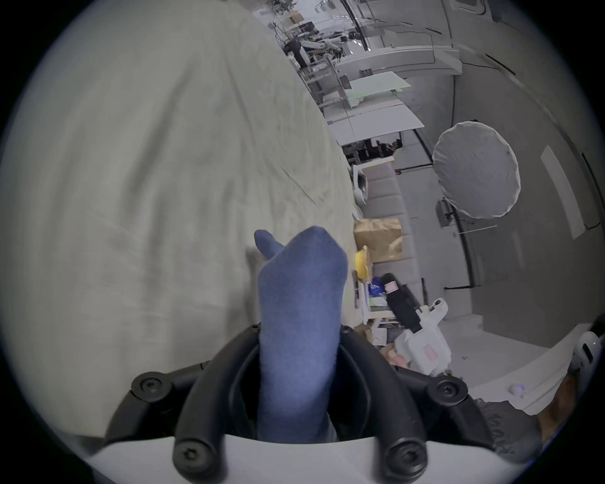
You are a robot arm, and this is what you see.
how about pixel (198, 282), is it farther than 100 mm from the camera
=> Yes
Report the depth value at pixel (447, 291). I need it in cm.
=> Approx. 453.8 cm
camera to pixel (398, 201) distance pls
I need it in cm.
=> Approx. 115.4 cm
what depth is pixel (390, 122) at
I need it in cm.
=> Approx. 239.8 cm
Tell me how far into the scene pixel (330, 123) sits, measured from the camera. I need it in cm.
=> Approx. 315.9 cm
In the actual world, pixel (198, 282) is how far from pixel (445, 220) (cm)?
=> Approx. 721.3 cm
